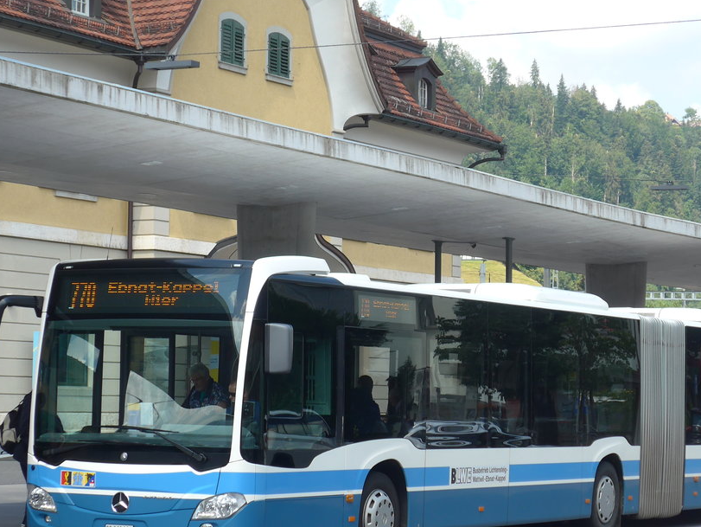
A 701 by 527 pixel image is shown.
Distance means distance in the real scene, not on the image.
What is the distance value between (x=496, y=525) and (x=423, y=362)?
7.17 feet

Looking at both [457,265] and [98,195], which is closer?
[98,195]

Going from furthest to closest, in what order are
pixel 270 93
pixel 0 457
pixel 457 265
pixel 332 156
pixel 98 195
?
1. pixel 457 265
2. pixel 270 93
3. pixel 0 457
4. pixel 98 195
5. pixel 332 156

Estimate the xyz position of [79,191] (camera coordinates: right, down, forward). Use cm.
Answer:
(-397, -105, 2152)

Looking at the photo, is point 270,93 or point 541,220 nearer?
point 541,220

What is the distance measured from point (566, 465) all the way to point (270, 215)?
6.94 m

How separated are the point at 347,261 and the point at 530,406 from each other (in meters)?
19.1

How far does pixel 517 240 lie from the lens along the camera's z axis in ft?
87.7

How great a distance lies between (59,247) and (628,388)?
19.9 meters

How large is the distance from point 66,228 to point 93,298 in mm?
22816

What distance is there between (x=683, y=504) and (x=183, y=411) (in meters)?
9.79

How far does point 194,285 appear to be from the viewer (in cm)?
1304

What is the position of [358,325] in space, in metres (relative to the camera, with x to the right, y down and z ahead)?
(0.08, 0.60, 14.04)

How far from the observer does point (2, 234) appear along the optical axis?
34079 millimetres

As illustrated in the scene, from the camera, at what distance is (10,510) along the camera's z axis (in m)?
17.2

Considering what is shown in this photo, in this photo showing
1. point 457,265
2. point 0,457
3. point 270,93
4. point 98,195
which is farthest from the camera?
point 457,265

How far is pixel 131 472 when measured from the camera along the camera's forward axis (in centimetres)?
1267

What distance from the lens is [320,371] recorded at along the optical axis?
529 inches

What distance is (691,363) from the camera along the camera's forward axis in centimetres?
2064

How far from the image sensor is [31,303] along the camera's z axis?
13.7m

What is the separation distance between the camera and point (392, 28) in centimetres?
4648

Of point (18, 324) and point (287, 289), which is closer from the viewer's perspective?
point (287, 289)

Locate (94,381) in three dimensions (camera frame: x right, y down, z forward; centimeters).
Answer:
(-230, 106, 1319)
